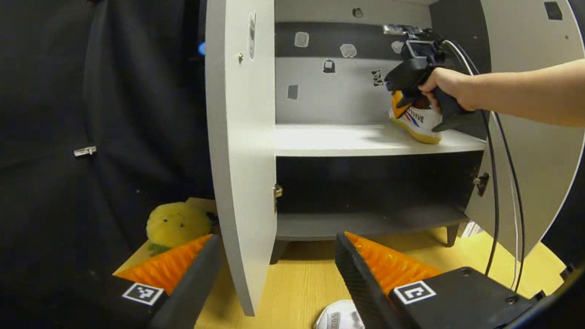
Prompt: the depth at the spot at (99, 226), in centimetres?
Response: 73.6 centimetres.

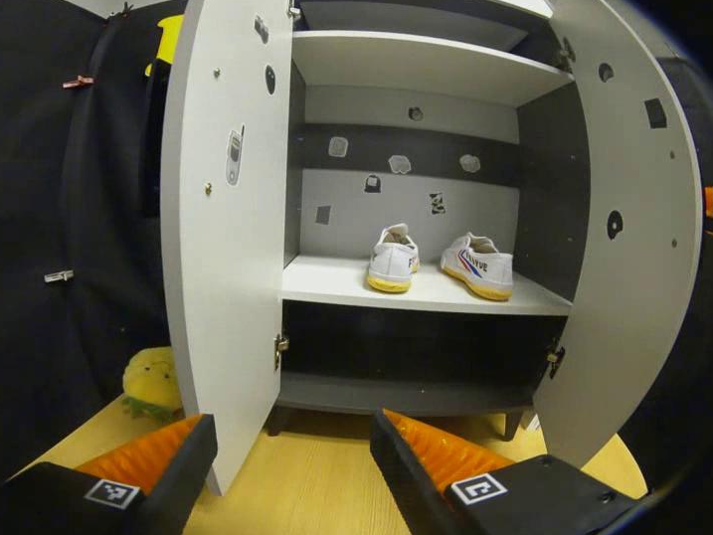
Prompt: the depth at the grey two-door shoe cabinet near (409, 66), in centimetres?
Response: 48.9 centimetres.

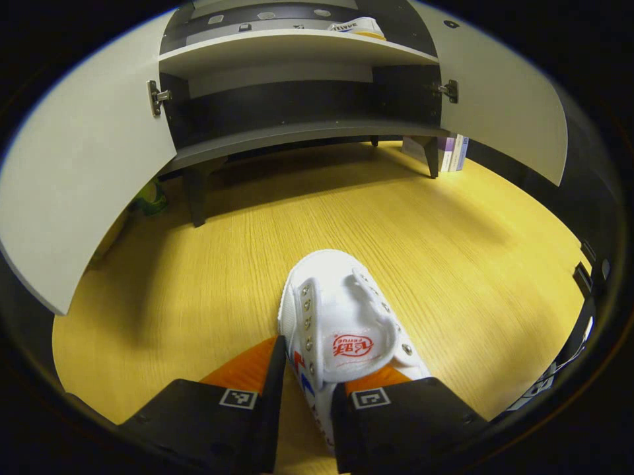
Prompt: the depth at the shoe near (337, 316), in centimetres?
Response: 13.1 centimetres.

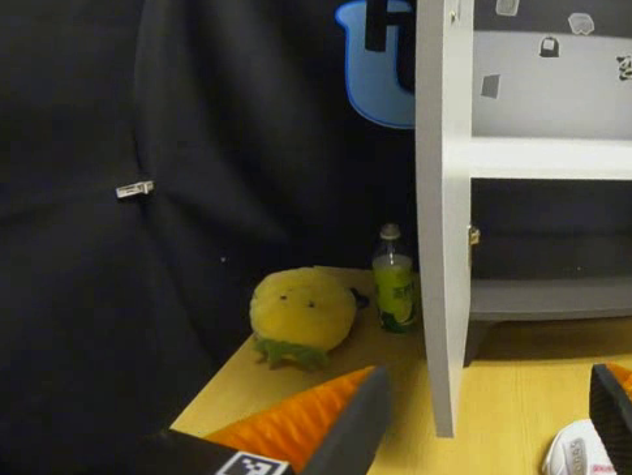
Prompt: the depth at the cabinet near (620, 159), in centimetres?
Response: 40.3 centimetres.

